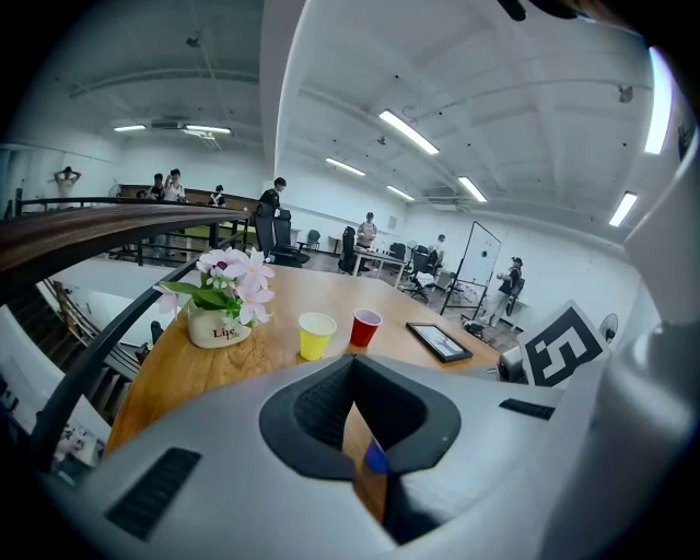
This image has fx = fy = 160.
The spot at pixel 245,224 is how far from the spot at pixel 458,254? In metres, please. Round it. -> Roughly 5.6 metres.
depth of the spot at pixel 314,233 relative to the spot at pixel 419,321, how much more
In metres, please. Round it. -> Roughly 4.9 metres.
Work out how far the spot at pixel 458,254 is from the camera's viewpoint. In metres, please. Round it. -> Roughly 4.7 metres.
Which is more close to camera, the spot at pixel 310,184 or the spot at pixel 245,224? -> The spot at pixel 245,224.
